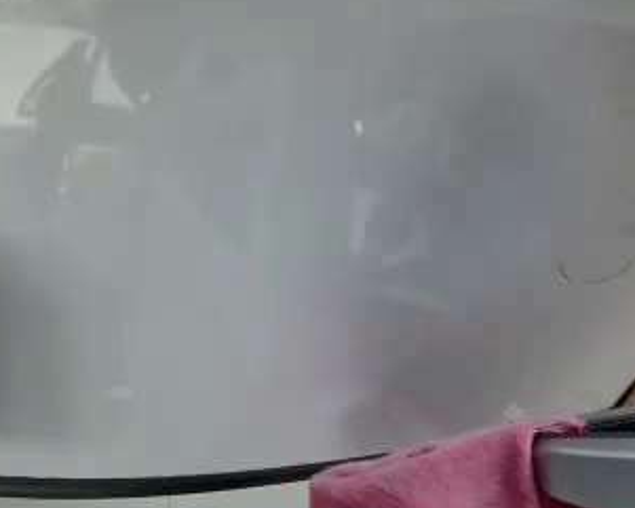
Prompt: Is pixel (623, 458) or is pixel (530, 469) the farther one from the camera?
Response: That's pixel (530, 469).

Prompt: What is the distance between the camera and pixel (585, 456)? Roughly is fine.
Response: About 7 centimeters.

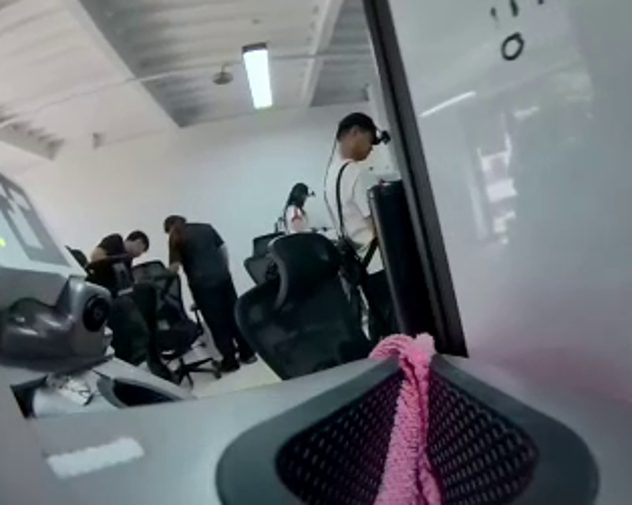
Prompt: Is pixel (280, 21) or is pixel (437, 248) the farther one from the camera?
Response: That's pixel (280, 21).

Prompt: What is the distance between the camera and pixel (308, 115)? Roughly is fine.
Response: About 364 centimeters.

